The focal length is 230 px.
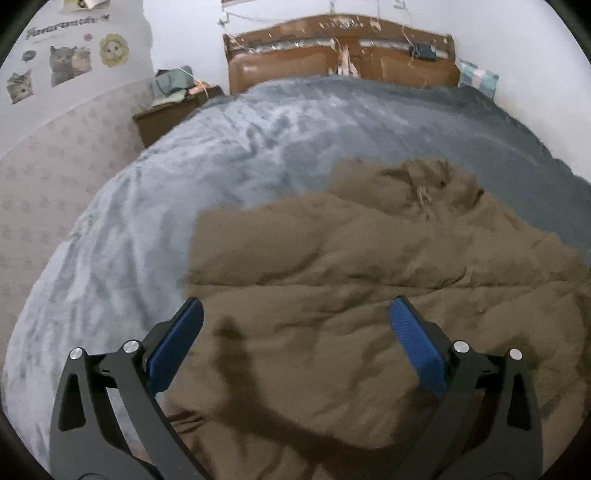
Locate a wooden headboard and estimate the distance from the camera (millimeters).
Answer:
(340, 52), 1178 millimeters

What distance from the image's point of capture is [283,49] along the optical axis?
1237mm

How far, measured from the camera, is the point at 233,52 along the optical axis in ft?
4.083

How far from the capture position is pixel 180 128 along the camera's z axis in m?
0.815

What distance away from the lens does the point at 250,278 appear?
17.9 cm

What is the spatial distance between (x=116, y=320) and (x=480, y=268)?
38.8cm

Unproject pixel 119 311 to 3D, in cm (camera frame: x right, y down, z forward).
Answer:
(-21.3, 9.1, 20.5)

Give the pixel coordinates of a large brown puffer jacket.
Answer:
(351, 288)

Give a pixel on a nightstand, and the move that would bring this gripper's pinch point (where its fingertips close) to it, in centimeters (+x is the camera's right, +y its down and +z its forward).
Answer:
(174,111), offset (-83.4, -88.5, 109.8)

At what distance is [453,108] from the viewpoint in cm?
86.2

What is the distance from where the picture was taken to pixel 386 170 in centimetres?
26.2

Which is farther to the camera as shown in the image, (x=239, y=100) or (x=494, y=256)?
(x=239, y=100)

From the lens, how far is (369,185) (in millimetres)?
254

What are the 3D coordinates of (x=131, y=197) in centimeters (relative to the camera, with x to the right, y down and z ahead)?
(-34.8, -8.2, 38.8)

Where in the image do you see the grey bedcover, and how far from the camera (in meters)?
(185,177), 0.419 meters

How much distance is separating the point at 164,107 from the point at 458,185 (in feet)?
5.565

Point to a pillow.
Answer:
(478, 79)

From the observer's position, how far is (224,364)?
13.3 centimetres

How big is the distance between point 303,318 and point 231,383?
0.068m

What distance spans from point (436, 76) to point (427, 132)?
3.726ft

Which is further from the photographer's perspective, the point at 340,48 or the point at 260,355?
the point at 340,48

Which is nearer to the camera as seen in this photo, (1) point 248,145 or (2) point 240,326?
(2) point 240,326
